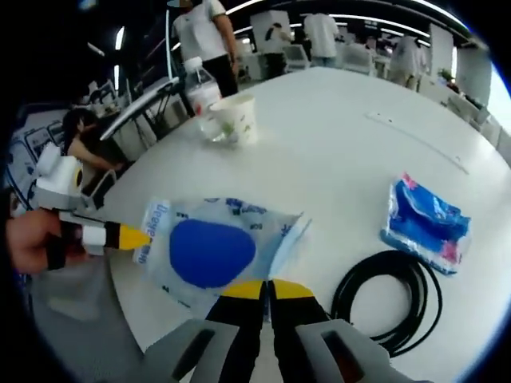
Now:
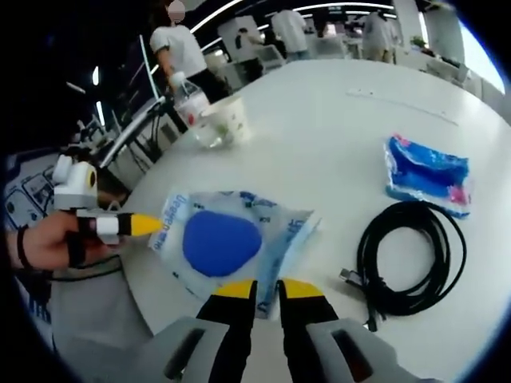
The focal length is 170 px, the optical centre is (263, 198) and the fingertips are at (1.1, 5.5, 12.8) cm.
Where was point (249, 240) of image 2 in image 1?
[242, 248]
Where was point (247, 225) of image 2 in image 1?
[239, 232]
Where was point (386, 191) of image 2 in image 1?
[380, 235]
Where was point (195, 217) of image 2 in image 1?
[179, 226]
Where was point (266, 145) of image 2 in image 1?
[270, 154]
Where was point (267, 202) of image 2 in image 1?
[256, 208]
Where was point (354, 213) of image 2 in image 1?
[342, 250]
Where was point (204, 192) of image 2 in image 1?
[189, 199]
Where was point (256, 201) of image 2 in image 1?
[245, 208]
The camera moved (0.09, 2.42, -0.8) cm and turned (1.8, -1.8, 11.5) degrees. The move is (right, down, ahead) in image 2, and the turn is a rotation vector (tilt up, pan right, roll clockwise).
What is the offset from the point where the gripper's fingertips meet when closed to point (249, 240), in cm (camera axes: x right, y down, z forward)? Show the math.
In image 1: (242, 248)
Lens distortion: too large to triangulate
Estimated depth ≈ 16.4 cm
Right of the camera ≈ -1.4 cm
Down from the camera ≈ 4.2 cm
Offset = (right, down, depth) − fingertips = (-1.4, 4.2, 16.4) − (1.1, 5.5, 12.8) = (-2.5, -1.3, 3.6) cm
If I closed now, would that point be between the fingertips? no
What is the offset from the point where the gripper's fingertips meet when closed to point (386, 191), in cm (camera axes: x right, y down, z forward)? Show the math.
In image 1: (380, 235)
Lens distortion: too large to triangulate
Estimated depth ≈ 15.0 cm
Right of the camera ≈ 13.4 cm
Down from the camera ≈ -0.7 cm
Offset = (right, down, depth) − fingertips = (13.4, -0.7, 15.0) − (1.1, 5.5, 12.8) = (12.3, -6.2, 2.2) cm
If I closed now, would that point be between the fingertips? no
